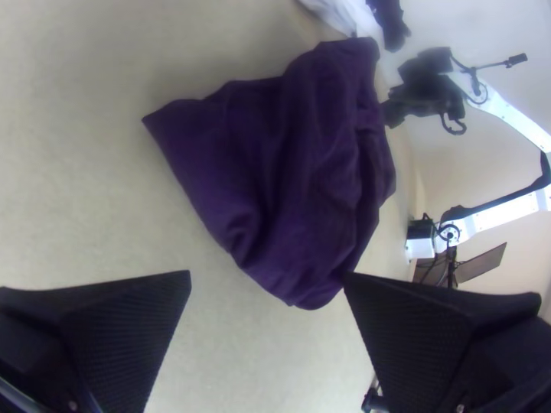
From where the picture was taken, the purple-looking shirt at pixel (293, 169) is about 14.6 centimeters away.
From the viewpoint of this photo, the spot at (75, 219) is 10.9 centimeters away.
Of the two, the spot at (63, 125) and the spot at (249, 298), the one nearest the camera is the spot at (63, 125).
The distance between the lens and the spot at (220, 261) is 17.5 centimeters.
Of the spot at (67, 206) and the spot at (157, 340), the more remote from the camera is the spot at (67, 206).
In this image, the depth of the spot at (268, 64) is roughly 23.8 centimeters.
From the purple-looking shirt at pixel (293, 169) to the spot at (249, 298) it is 10.4 centimeters.
